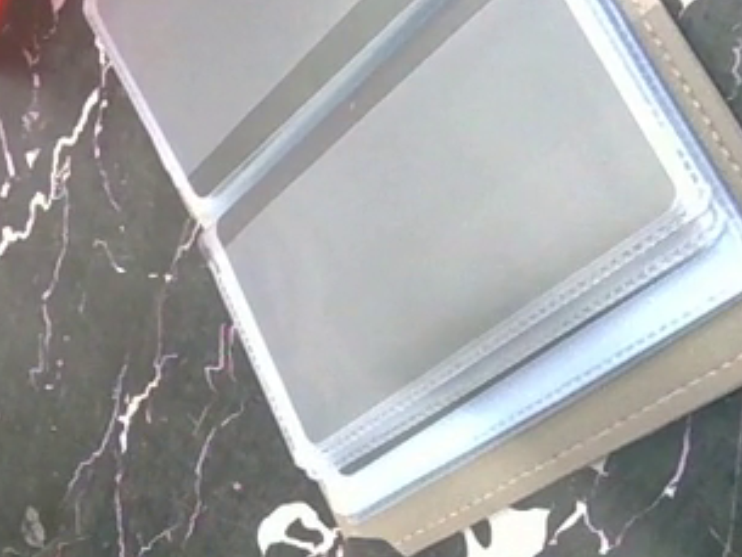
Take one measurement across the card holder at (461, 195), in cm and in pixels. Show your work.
True size ≈ 10.0 cm
Edge pixels: (202, 241), (662, 6)
Size in pixels = √((662 − 202)² + (241 − 6)²) = 517 px
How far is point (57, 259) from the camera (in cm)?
28.5
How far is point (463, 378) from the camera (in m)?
0.188
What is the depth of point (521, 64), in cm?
17.2
